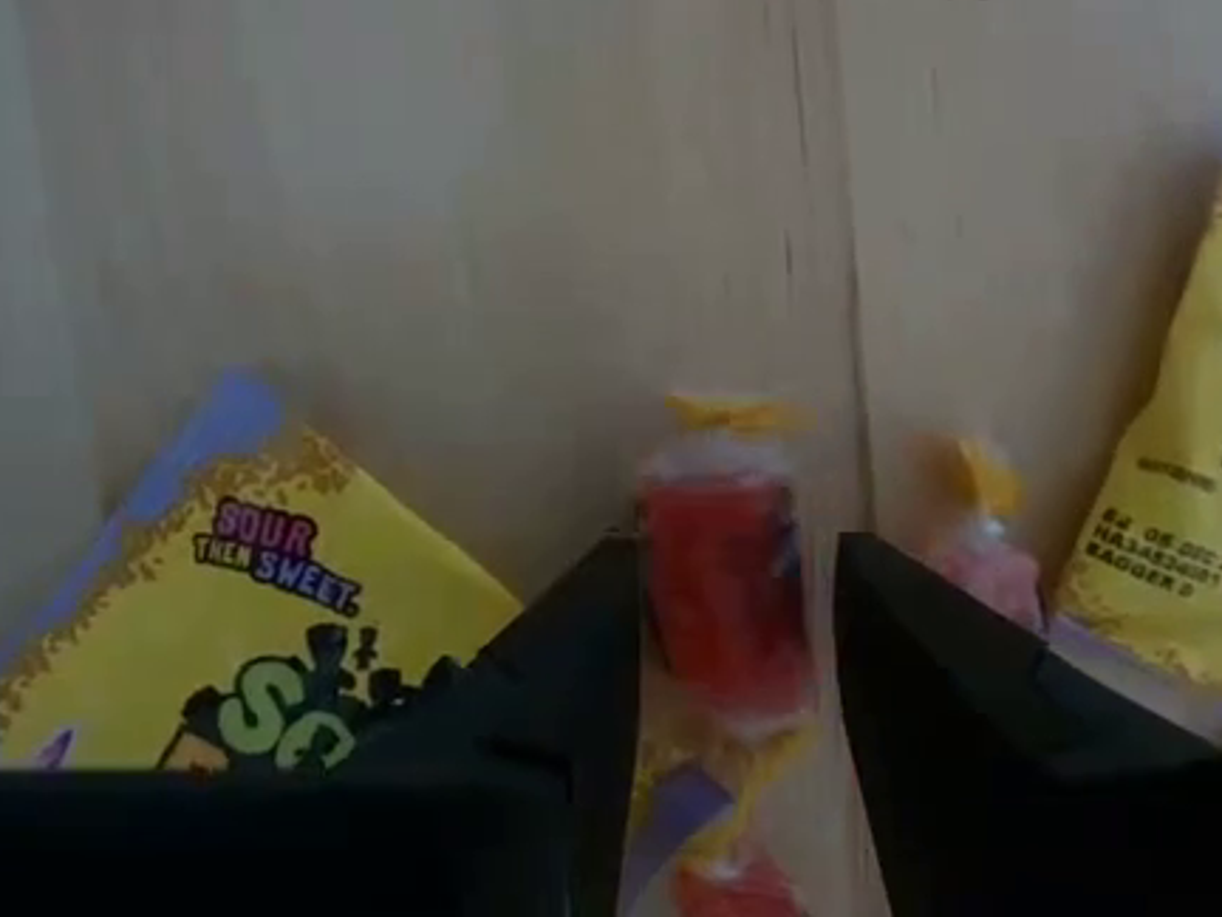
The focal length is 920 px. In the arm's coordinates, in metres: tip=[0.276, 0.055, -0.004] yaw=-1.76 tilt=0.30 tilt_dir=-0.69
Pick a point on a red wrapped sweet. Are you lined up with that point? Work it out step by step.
Red wrapped sweet: at (722, 556)
Going straight down, the gripper lands at: (716, 568)
Gap right in the image ≈ 0.001 m
Gap up in the image ≈ 0.001 m
Image right, in the arm's axes = (cos(yaw), sin(yaw)) = (cos(-1.76), sin(-1.76)) = (-0.188, -0.982)
Image up, in the arm's axes = (-sin(yaw), cos(yaw)) = (0.982, -0.188)
Move = gap right · image right + gap up · image up = 0.001 · (-0.188, -0.982) + 0.001 · (0.982, -0.188) = (0.001, -0.001) m
Goal = tip + move = (0.276, 0.055) + (0.001, -0.001) = (0.277, 0.054) m
Distance to move = √(0.001² + (-0.001)²) = 0.001 m
Lined up (within 0.02 m)? 0.001 < 0.02, so yes
